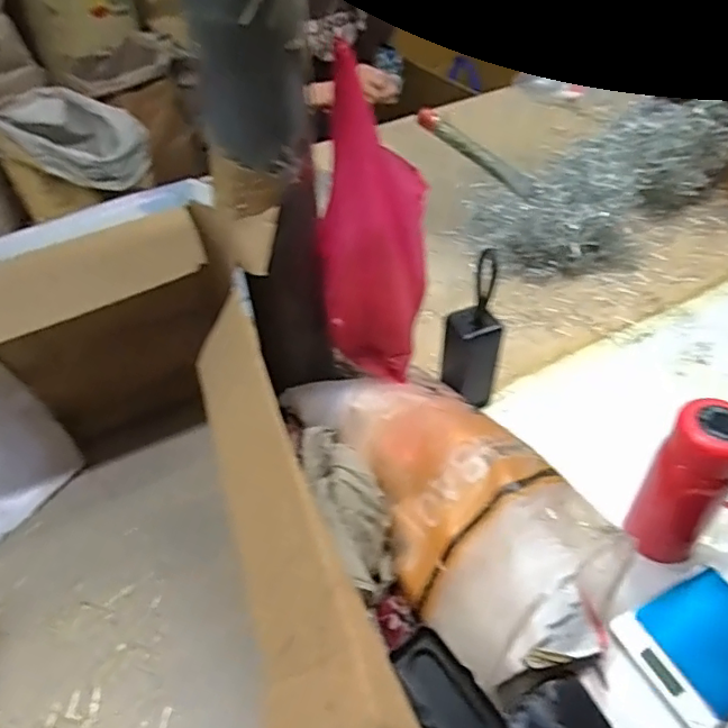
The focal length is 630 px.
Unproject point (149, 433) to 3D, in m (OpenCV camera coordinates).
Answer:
(-0.259, 0.084, 0.759)

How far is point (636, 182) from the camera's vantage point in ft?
3.271

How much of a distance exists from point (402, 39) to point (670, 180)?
117.5cm

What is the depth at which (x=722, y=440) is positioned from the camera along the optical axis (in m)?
0.520

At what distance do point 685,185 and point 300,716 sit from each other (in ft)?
3.282

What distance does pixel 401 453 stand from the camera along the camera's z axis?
2.027 feet

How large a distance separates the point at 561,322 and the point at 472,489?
1.374ft

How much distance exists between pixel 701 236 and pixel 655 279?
0.580 ft

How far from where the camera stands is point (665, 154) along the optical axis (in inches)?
39.76

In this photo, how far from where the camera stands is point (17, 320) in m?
0.571

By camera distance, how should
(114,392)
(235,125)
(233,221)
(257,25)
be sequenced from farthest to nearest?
(114,392), (233,221), (235,125), (257,25)

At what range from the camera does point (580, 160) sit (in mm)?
952

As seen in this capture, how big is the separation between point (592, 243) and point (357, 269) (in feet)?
1.562

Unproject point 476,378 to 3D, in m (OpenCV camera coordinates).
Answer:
(0.136, 0.017, 0.753)

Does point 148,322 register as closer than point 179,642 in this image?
No

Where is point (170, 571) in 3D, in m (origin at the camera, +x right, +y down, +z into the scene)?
(-0.195, 0.208, 0.631)

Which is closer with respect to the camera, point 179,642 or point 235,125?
point 235,125

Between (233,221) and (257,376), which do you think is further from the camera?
(233,221)

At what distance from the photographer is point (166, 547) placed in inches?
25.54

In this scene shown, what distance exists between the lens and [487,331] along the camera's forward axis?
2.299 ft

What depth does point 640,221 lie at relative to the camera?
1.032 metres

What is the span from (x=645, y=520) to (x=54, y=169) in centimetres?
154.2

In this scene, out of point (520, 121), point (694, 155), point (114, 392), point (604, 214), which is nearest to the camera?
point (114, 392)
